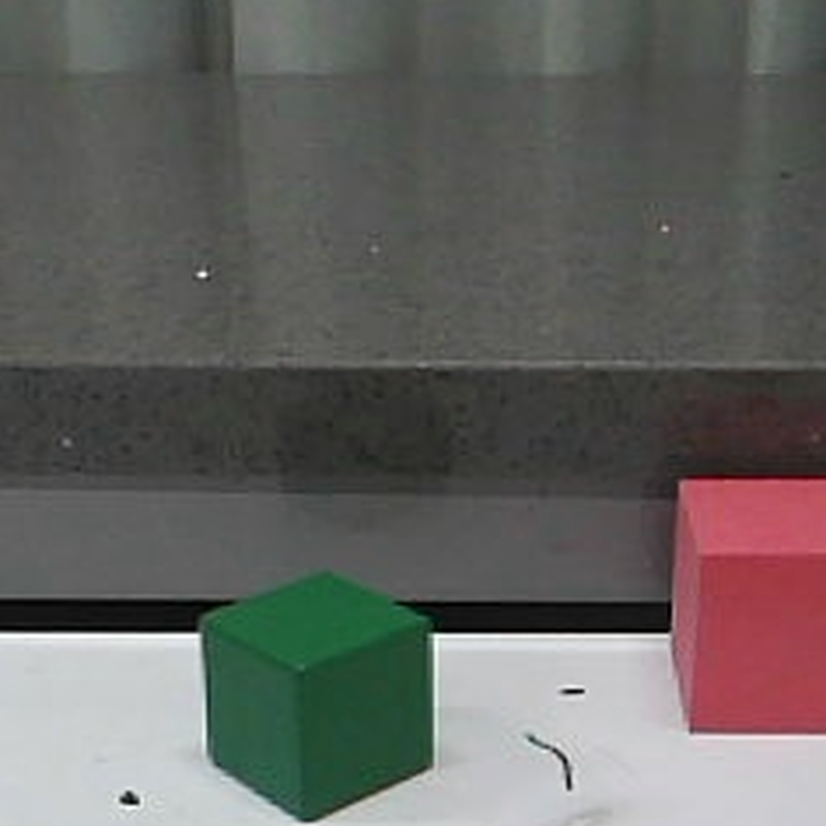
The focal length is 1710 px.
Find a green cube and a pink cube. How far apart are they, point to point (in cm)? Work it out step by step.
Green cube: at (316, 670), depth ≈ 46.1 cm
Pink cube: at (789, 565), depth ≈ 49.4 cm
Difference across the image ≈ 13.7 cm
Depth difference = 49.4 − 46.1 = 3.3 cm
Distance = √(difference across the image² + depth difference²) = √(13.7² + 3.3²) = 14.1 cm
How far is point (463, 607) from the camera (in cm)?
59.1
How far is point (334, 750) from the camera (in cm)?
47.4
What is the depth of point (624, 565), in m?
0.580
